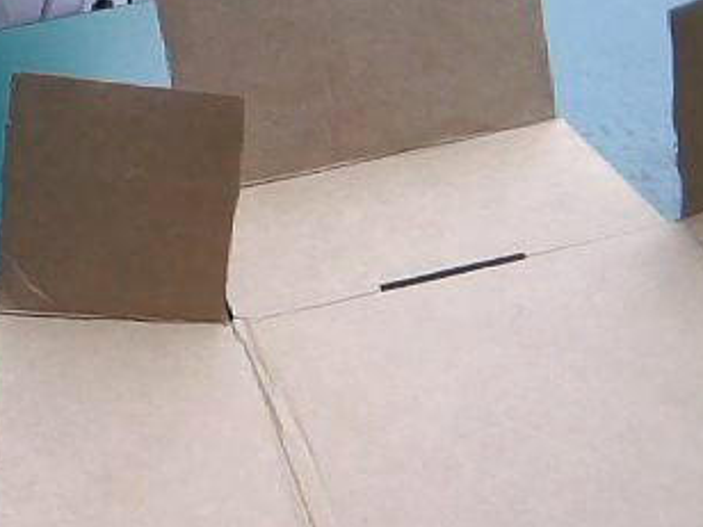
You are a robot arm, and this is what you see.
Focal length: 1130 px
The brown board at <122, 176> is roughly 8.4 cm across.
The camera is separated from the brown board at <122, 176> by 41.3 cm.
